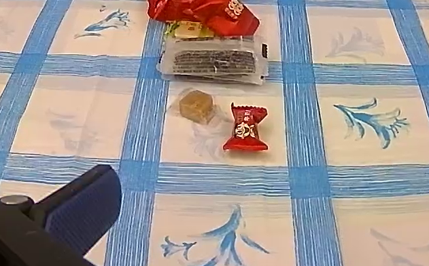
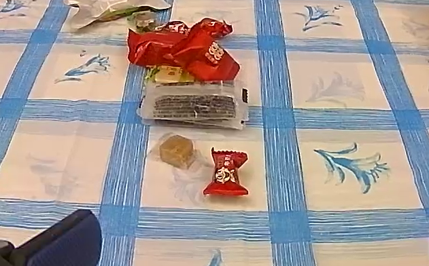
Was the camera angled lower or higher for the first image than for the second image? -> lower
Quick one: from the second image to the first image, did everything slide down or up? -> up
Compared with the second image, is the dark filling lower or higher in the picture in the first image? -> higher
